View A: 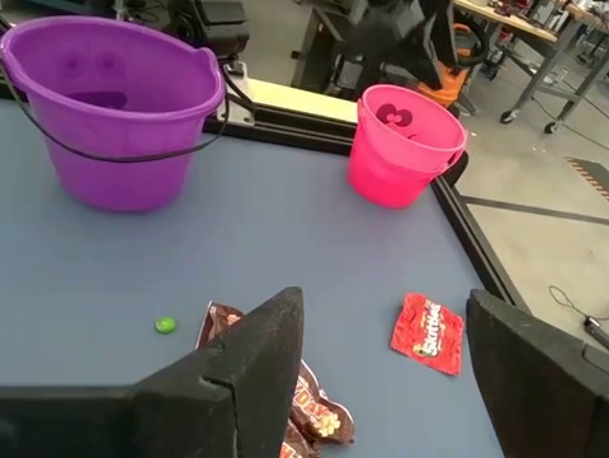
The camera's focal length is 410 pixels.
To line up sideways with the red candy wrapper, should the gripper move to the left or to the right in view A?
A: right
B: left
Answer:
A
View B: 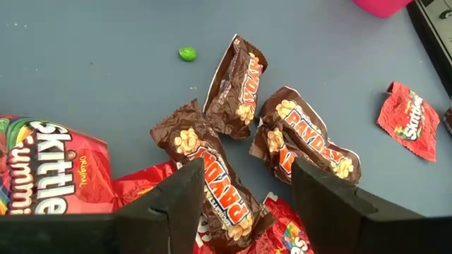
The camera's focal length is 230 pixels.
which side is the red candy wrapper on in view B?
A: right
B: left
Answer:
A
